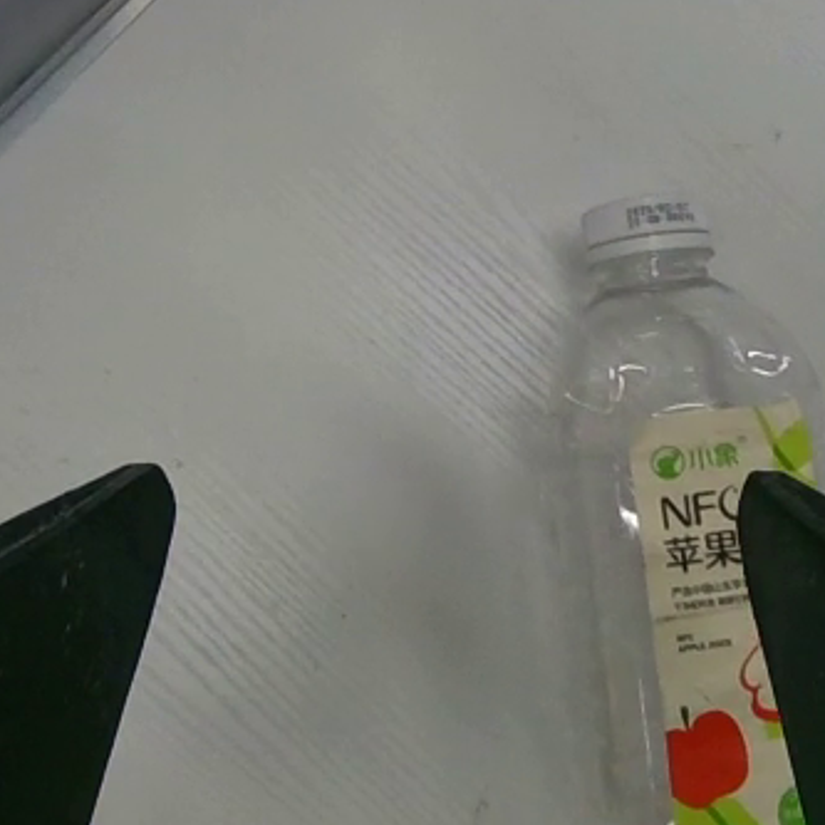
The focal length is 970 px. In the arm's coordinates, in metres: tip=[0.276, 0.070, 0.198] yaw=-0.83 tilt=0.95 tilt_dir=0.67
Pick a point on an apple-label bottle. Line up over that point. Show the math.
Apple-label bottle: pixel (689, 392)
Going straight down, the gripper lands at: (420, 459)
Error right in the image ≈ 0.071 m
Error up in the image ≈ 0.019 m
Image right, in the arm's axes = (cos(yaw), sin(yaw)) = (cos(-0.83), sin(-0.83)) = (0.675, -0.738)
Image up, in the arm's axes = (-sin(yaw), cos(yaw)) = (0.738, 0.675)
Move = error right × image right + error up × image up = 0.071 × (0.675, -0.738) + 0.019 × (0.738, 0.675) = (0.062, -0.040) m
Goal = tip + move = (0.276, 0.070) + (0.062, -0.040) = (0.338, 0.030) m
Length of the move = √(0.062² + (-0.040)²) = 0.074 m
Lined up already (within 0.02 m)? 0.074 ≥ 0.02, so no
